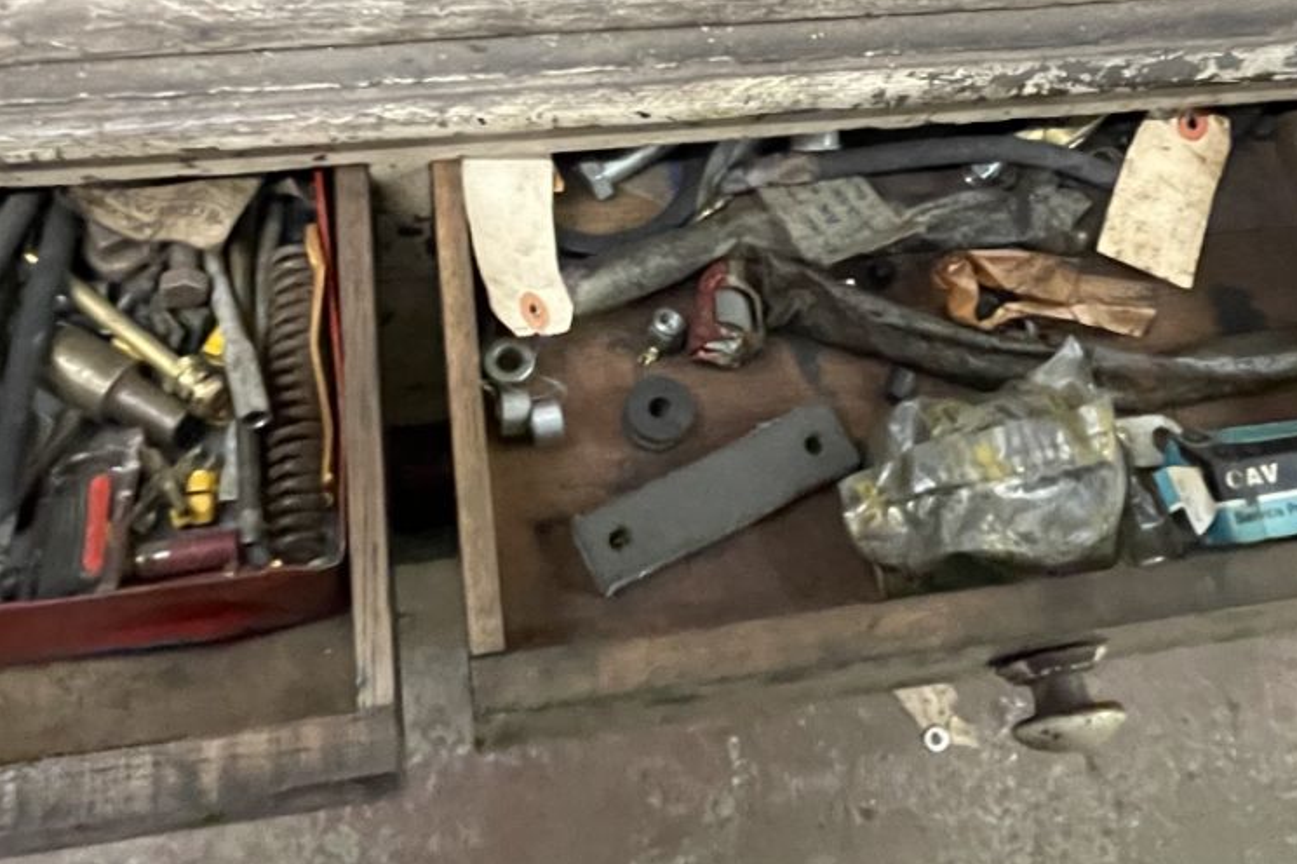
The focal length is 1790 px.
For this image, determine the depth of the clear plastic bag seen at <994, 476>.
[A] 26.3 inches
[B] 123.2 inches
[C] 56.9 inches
[A] 26.3 inches
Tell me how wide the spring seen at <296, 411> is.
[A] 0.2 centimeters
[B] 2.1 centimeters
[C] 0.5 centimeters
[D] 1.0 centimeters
[B] 2.1 centimeters
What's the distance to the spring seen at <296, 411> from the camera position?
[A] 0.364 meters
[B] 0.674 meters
[B] 0.674 meters
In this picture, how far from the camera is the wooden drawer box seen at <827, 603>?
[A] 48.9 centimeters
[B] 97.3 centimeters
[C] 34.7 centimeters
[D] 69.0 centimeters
[D] 69.0 centimeters
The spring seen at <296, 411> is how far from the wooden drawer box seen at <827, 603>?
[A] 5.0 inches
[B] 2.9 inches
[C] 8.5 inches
[C] 8.5 inches
